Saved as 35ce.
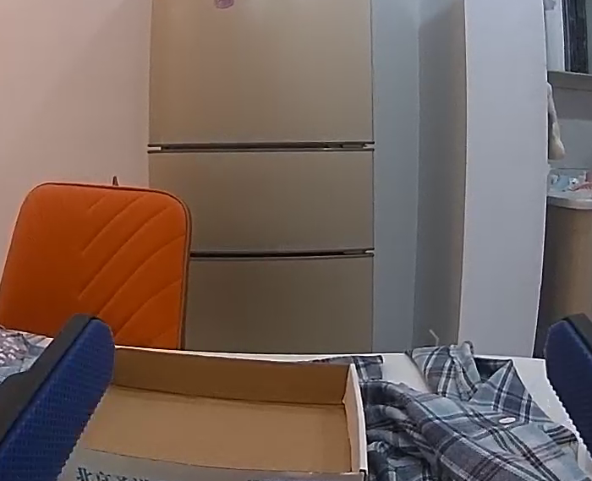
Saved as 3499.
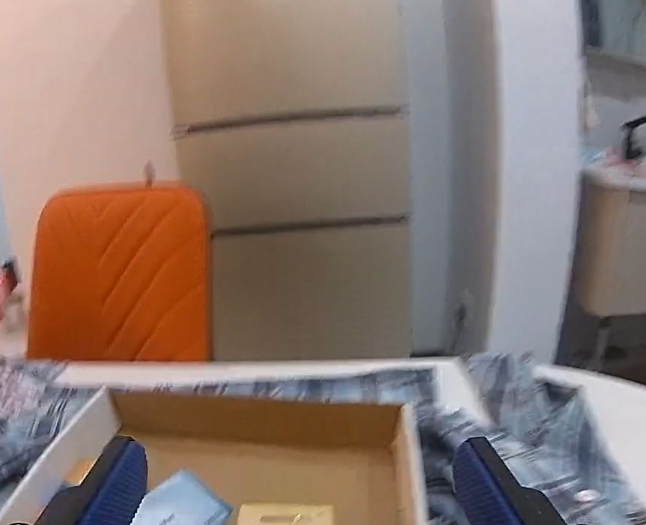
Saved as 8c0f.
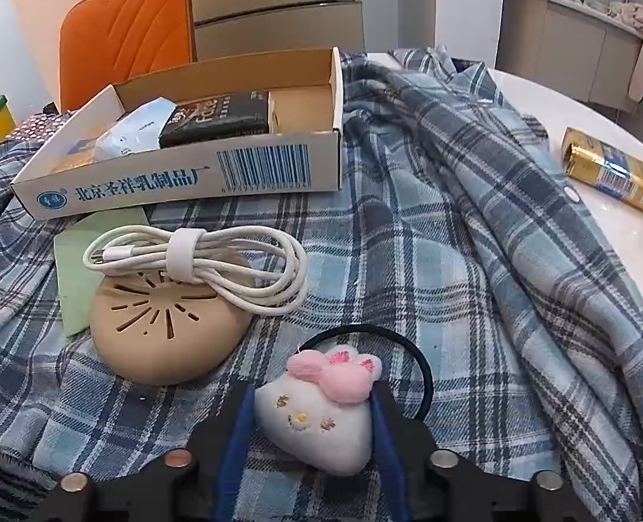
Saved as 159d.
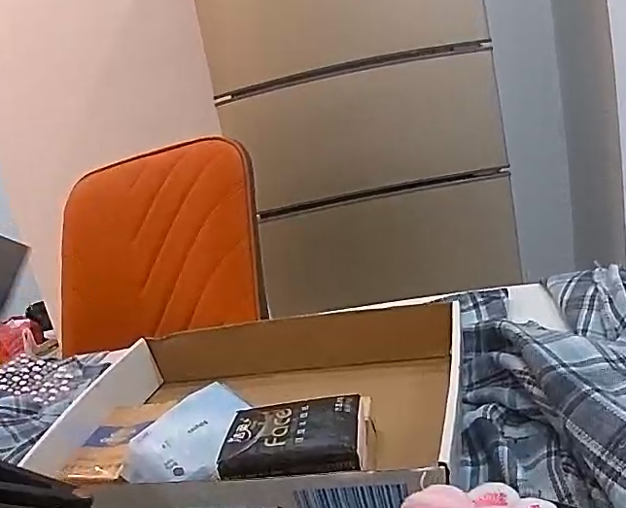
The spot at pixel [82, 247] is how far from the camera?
Depth: 74 centimeters.

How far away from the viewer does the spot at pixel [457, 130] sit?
The depth is 108 centimeters.

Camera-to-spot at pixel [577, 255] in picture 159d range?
It's about 158 centimeters away.

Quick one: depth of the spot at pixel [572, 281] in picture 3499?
It's roughly 133 centimeters from the lens.

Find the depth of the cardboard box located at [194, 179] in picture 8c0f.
The cardboard box located at [194, 179] in picture 8c0f sits about 20 centimeters away.

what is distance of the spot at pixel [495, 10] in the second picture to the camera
Around 97 centimeters.

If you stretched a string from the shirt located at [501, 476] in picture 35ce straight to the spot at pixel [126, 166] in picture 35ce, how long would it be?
About 160 centimeters, straight-line.

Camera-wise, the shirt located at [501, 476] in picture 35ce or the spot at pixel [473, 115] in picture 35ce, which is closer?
The nearer one is the shirt located at [501, 476] in picture 35ce.

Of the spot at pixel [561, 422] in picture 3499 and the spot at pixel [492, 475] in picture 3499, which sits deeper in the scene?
Probably the spot at pixel [561, 422] in picture 3499.

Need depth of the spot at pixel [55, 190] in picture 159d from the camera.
Somewhere near 180 centimeters.

